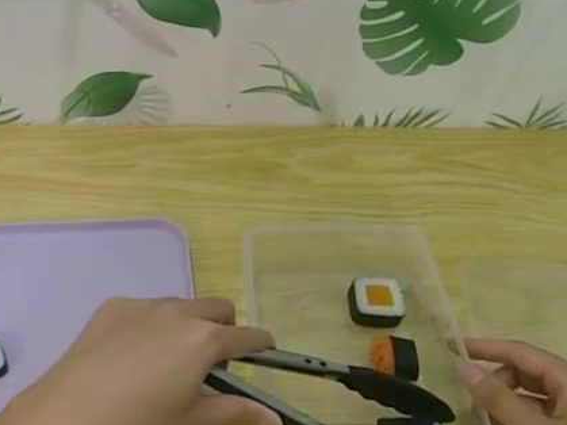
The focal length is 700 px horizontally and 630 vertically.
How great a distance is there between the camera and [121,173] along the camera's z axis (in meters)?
0.683

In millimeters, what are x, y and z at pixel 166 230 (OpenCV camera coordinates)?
(-107, 18, 634)

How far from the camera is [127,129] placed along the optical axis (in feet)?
2.373

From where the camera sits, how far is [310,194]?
2.294 ft

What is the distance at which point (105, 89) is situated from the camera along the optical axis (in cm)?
68.6

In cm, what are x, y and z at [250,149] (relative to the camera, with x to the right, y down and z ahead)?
(-3.5, -7.3, 72.7)

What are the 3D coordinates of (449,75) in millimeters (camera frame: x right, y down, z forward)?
(163, -153, 717)

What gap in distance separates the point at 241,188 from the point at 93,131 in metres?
0.174

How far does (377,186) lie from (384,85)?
11.5cm

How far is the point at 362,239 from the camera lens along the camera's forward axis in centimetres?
66.1

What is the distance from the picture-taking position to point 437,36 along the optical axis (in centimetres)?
66.6

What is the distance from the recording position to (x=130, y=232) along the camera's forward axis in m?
0.627

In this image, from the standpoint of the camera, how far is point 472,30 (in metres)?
0.661

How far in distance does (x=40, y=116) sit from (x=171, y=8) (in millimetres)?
208

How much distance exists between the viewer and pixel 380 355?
0.577 m
